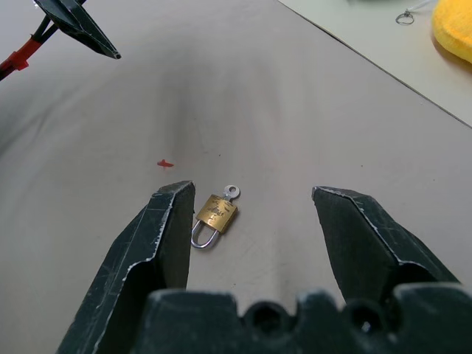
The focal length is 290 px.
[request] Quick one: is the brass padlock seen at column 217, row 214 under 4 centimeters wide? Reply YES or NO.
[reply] YES
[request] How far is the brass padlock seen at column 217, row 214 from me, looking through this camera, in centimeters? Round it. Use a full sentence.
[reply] The range from the camera to the brass padlock seen at column 217, row 214 is 20 centimeters.
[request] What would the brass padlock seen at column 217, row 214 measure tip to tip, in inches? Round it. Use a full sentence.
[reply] The length of the brass padlock seen at column 217, row 214 is about 2 inches.
